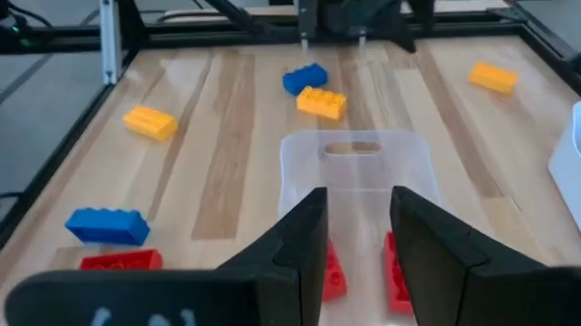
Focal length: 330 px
Input: First claim: the yellow-orange block at [147, 119] is not nearer the camera than the red block at [145, 259]. Second claim: the red block at [145, 259] is not nearer the camera than the yellow-orange block at [147, 119]. Which is accurate, the second claim or the first claim?
Output: the first claim
Input: If the items were numbered upward starting from the bottom of the picture, which of the red block at [145, 259] or the yellow-orange block at [147, 119] gets the smaller number?
Output: the red block
